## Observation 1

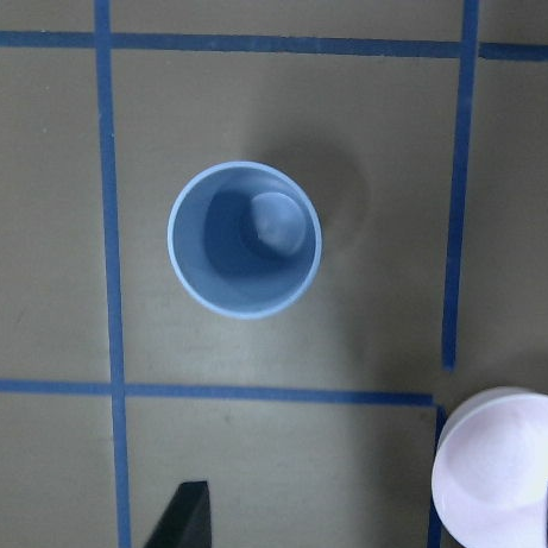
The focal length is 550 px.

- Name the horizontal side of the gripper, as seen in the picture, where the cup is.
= right
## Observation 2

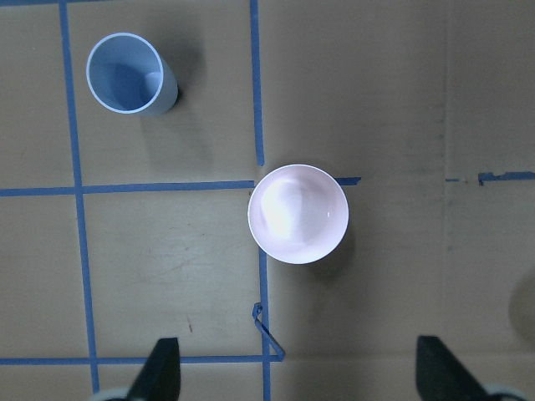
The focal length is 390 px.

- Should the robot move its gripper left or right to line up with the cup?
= left
